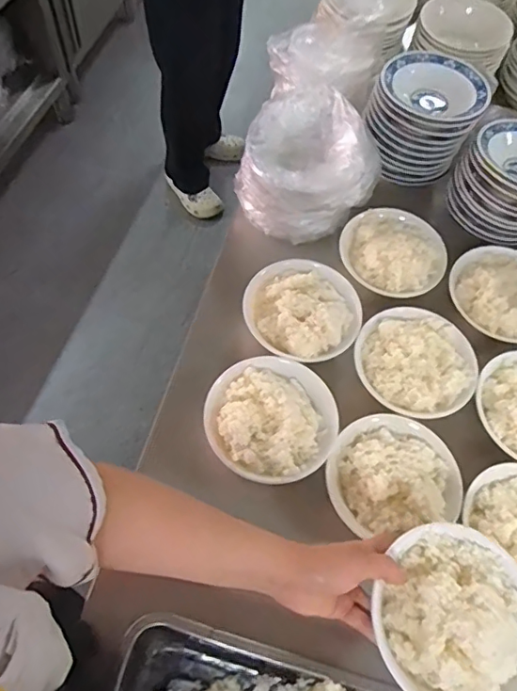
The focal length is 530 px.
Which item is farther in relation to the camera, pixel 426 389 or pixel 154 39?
pixel 154 39

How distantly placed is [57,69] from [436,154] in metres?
1.862

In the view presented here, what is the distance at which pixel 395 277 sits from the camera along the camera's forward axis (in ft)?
2.749

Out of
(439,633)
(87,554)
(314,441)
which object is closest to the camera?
(87,554)

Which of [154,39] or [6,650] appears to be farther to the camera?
[154,39]

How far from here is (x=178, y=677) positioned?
0.593 m

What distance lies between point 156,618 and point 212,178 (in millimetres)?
2057

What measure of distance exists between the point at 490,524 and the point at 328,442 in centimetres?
21.7

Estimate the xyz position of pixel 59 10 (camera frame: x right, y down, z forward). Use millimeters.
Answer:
(-810, -1362, 2162)

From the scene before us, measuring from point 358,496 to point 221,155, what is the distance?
6.322 ft

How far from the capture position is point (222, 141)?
2.241m

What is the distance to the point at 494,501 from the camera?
26.55 inches

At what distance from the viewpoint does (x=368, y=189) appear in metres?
0.864

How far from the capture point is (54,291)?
1.909 m

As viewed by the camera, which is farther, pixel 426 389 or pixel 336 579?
pixel 426 389

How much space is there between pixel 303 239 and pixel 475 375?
0.358 meters

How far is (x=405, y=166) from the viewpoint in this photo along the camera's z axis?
3.022 feet

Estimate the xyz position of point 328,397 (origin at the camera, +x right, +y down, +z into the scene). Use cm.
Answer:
(9.6, 7.1, 72.6)

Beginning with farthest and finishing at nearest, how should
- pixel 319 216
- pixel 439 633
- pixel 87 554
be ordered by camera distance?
pixel 319 216 > pixel 439 633 > pixel 87 554

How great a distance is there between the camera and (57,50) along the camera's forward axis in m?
2.160

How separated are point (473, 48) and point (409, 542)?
970 mm

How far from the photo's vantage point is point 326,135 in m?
0.883

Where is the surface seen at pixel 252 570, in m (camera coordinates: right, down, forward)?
(-0.006, 0.205, 0.484)
